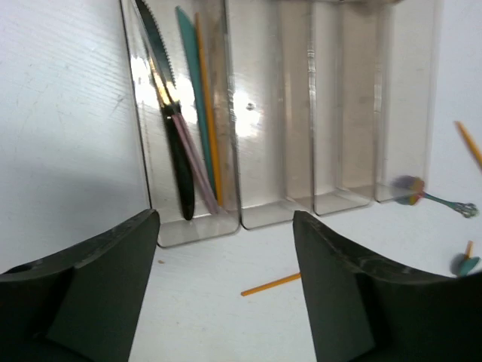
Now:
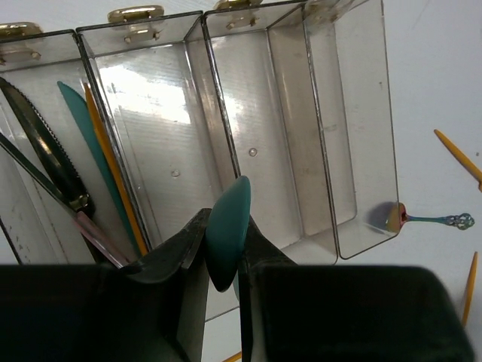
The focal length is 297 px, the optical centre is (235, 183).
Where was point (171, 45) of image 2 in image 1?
out of view
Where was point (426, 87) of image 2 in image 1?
[455, 82]
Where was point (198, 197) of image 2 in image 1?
[263, 132]
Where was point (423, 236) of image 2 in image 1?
[433, 215]
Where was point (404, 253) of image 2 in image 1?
[415, 226]
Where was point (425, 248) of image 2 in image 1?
[433, 226]
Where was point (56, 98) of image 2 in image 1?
[172, 20]
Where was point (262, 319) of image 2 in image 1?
on the gripper
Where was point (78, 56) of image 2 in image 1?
out of view
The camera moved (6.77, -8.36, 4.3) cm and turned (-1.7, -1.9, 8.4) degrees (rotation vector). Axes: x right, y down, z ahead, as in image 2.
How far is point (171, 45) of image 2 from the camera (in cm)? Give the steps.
Match in image 1: out of view, so can't triangulate
Estimated depth ≈ 24.9 cm
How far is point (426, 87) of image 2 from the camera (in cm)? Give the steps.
Match in image 1: (455, 82)
Lens distortion: small
Without the rotation = (455, 82) rotated by (1.7, 1.9, -8.4) degrees = (455, 36)
Shift in y = 36 − 87 = -51 px
Pixels from centre = 36 − 183 = -147 px
Depth = (focal length × move down − pixels from centre × move ahead) / shift = (297 × (-8.36) − (-147) × 4.3) / (-51) = (-2482.92 − (-632.1)) / (-51) = -1850.82 / (-51) = 36.3 cm
